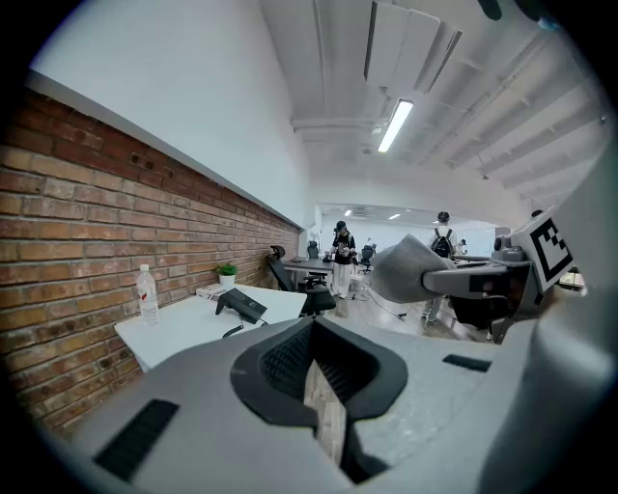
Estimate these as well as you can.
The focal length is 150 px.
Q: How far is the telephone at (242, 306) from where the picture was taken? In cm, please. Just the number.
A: 55.8
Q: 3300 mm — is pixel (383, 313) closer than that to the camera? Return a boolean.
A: True
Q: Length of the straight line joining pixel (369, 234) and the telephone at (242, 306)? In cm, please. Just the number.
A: 498.9
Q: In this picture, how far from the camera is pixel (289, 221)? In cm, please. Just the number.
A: 229.8
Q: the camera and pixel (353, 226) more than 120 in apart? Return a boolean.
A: True
